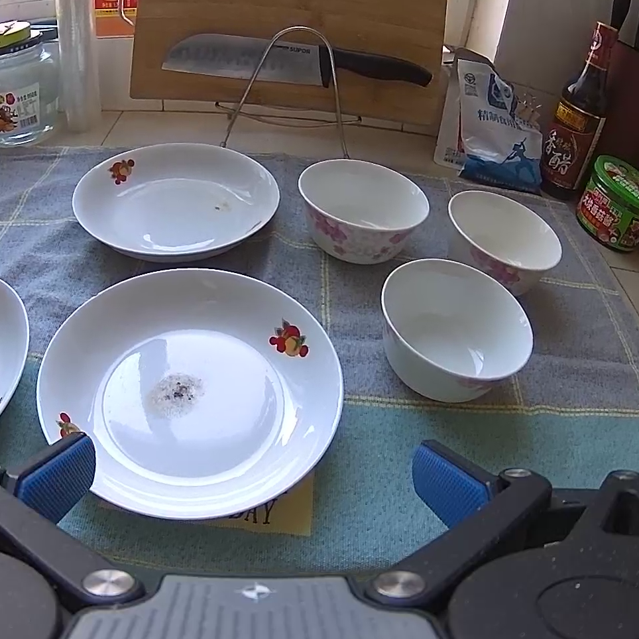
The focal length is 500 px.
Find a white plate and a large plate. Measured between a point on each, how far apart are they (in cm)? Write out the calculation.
White plate: at (207, 408), depth ~ 30.2 cm
Large plate: at (164, 201), depth ~ 45.3 cm
Gap in the image plane ~ 17.8 cm
Depth gap = 45.3 - 30.2 = 15.1 cm
Straight-line distance = sqrt(gap in the image plane**2 + depth gap**2) = sqrt(17.8**2 + 15.1**2) = 23.3 cm
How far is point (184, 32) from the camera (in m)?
0.480
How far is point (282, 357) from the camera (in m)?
0.328
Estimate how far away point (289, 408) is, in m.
0.301
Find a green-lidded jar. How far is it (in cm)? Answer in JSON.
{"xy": [620, 201], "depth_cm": 44.4}
